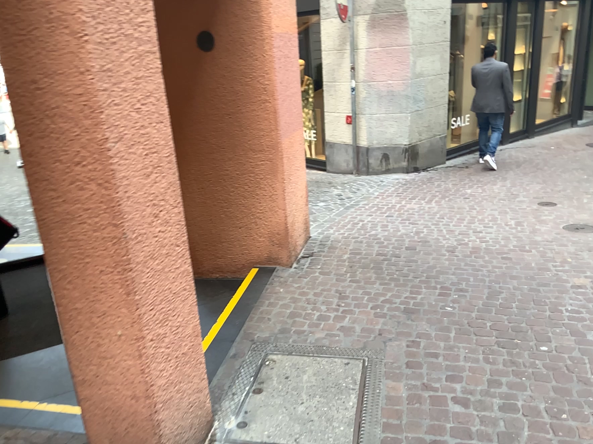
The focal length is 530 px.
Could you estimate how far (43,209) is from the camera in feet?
5.58

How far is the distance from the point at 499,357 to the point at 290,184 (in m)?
2.06

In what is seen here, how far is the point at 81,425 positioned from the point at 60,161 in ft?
4.41

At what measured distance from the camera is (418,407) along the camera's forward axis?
2433 millimetres

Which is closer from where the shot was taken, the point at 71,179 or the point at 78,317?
the point at 71,179

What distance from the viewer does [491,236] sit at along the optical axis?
4871mm

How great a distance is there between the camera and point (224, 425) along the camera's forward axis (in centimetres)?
235

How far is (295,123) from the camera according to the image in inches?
170

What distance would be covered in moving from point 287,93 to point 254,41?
19.1 inches

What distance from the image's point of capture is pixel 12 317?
3.93m

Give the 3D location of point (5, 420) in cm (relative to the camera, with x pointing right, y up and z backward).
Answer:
(-134, -92, -242)

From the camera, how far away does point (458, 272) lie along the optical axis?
13.3 feet

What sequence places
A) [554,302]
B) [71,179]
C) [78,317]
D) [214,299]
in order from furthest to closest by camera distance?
1. [214,299]
2. [554,302]
3. [78,317]
4. [71,179]

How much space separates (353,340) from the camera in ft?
10.1

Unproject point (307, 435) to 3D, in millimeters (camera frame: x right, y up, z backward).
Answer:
(48, -915, -2269)

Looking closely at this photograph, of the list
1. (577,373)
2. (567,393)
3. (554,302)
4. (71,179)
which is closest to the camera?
(71,179)

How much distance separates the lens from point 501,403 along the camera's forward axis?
2448mm

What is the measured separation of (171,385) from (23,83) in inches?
44.7

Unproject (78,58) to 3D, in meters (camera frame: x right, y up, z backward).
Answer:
(-0.61, 0.46, -1.50)

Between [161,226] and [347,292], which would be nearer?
[161,226]

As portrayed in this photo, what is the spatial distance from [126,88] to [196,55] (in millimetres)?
2413

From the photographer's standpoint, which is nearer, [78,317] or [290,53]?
[78,317]

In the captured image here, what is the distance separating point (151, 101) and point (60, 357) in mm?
2248
